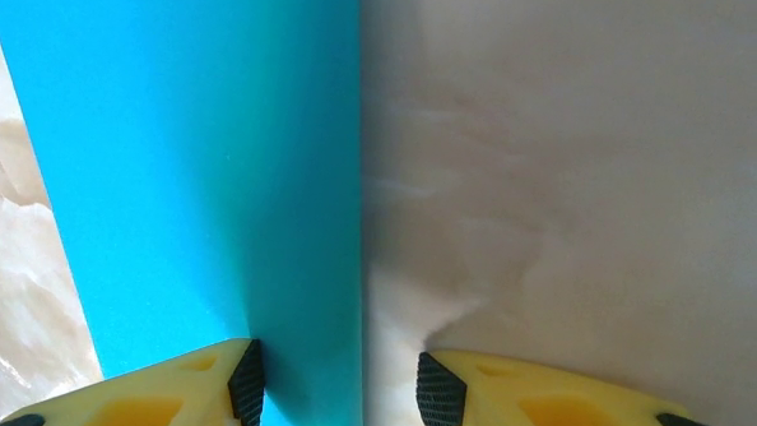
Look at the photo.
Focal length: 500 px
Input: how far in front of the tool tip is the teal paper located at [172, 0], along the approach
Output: 1.0cm
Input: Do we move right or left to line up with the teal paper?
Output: left
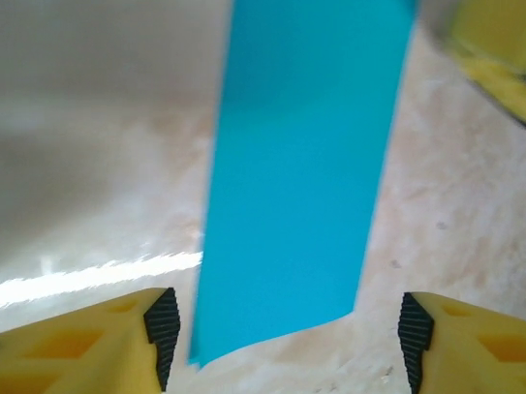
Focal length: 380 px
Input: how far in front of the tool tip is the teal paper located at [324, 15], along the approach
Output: 9.2cm
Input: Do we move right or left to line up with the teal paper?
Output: right
